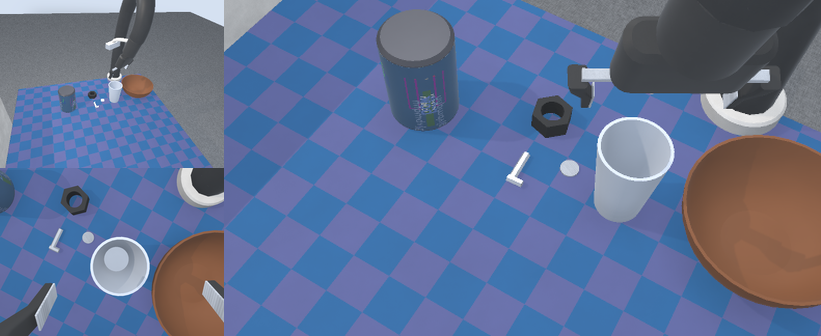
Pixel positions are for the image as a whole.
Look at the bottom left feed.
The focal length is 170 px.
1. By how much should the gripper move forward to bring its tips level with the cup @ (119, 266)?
Projected onto the approach axis, the distance from the fingertips to the cup @ (119, 266) comes to 15.4 cm.
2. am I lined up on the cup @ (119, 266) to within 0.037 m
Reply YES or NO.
NO
